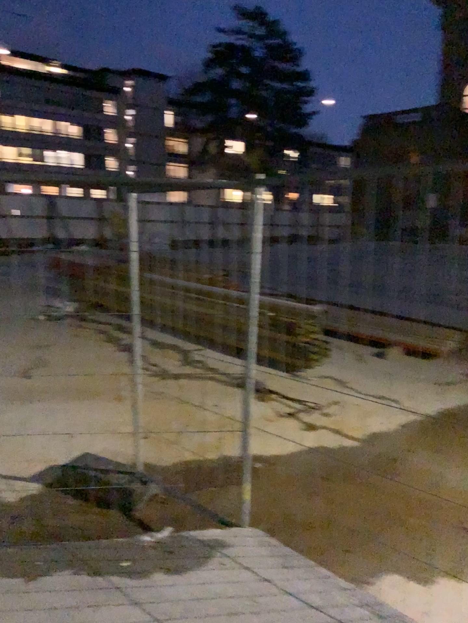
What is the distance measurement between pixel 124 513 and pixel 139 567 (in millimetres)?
787

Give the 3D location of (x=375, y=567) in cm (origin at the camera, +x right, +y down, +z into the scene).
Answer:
(73, 136, 267)

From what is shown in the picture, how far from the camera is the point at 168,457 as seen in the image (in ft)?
12.6

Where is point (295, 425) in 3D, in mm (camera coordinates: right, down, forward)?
(526, 1032, 4402)

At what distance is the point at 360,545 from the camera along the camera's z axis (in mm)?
2854

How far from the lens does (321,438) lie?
423 cm

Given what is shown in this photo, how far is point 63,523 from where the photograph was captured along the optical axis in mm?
2801

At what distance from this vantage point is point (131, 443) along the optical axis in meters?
3.95

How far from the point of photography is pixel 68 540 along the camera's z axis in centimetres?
260

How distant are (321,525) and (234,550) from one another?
0.82 metres

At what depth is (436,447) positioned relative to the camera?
13.5 ft

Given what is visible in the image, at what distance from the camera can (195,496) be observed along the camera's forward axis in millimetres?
3340

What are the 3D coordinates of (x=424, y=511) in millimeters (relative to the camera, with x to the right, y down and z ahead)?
(1189, 1286, 3223)

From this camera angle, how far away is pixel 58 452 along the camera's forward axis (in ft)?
12.6

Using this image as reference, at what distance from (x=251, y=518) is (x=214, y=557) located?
808 mm
